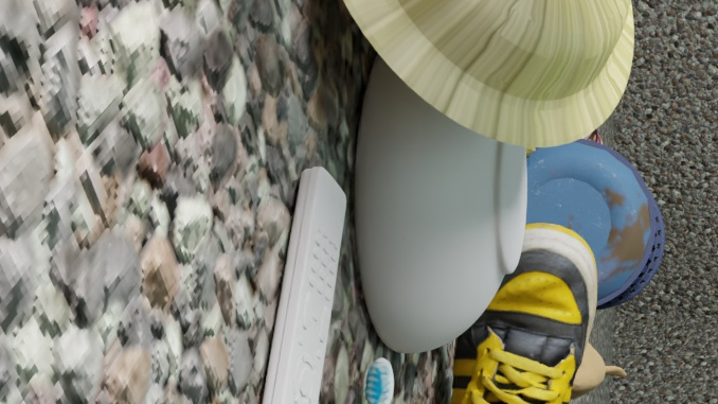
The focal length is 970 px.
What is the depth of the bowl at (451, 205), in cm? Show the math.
Endpoints: (393, 71), (393, 350)
Actual size ≈ 15.2 cm
Size in the image = 350 - 71 = 279 px
Depth = focal length × actual size / size in the image = 970 × 15.2 / 279 = 52.8 cm
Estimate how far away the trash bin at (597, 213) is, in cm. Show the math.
Endpoints: (539, 148), (650, 281)
Actual size ≈ 14.6 cm
Size in the image = √((650 - 539)² + (281 - 148)²) = 173 px
Depth = focal length × actual size / size in the image = 970 × 14.6 / 173 = 81.9 cm
